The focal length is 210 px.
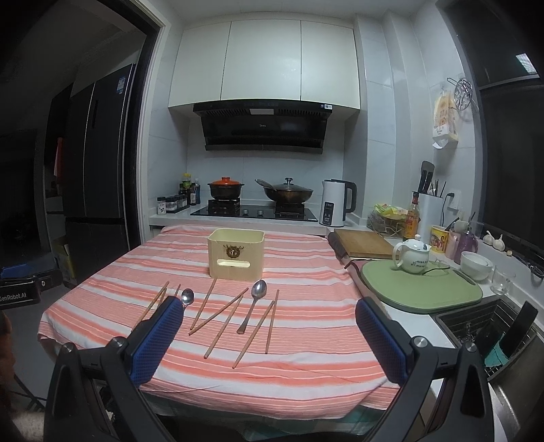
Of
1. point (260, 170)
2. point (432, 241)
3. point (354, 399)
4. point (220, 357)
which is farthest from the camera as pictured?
point (260, 170)

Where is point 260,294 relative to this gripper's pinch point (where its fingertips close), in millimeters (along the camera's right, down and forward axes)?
(-21, 121, 405)

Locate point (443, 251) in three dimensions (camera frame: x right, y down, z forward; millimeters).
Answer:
(787, 73, 692)

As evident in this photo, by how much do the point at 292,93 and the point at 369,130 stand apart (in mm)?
513

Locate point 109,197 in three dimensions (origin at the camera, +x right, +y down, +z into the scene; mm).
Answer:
(-1025, -246, 1046)

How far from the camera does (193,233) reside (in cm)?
102.5

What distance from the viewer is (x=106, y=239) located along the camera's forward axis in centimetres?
111.9

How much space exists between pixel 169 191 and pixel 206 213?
0.375m

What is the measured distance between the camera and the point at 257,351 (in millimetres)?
352

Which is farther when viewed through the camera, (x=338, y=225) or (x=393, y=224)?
(x=338, y=225)

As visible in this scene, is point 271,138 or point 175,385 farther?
point 271,138

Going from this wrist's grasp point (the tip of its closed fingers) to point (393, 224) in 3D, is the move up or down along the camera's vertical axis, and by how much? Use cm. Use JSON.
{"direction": "up", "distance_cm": 9.0}

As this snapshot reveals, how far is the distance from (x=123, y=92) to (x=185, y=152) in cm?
75.1

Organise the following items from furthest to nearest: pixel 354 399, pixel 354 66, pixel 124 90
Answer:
pixel 354 66
pixel 124 90
pixel 354 399

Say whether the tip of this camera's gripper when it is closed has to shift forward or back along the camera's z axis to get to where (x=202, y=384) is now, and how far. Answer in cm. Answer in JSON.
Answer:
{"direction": "forward", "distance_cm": 12.9}

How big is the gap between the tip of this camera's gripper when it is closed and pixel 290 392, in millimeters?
247

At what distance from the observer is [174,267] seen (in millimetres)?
666

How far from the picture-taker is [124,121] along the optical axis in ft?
2.959

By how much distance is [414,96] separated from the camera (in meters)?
0.743

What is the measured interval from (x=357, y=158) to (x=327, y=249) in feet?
2.334

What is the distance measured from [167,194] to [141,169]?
34.3 cm

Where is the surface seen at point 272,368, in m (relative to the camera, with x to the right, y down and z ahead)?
(0.007, 0.229, 0.307)

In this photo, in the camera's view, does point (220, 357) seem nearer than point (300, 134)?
Yes

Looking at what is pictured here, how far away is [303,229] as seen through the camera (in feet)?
3.538

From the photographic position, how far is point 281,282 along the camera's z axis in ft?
2.028

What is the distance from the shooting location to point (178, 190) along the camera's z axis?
1481mm

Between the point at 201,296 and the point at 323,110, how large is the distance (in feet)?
3.960
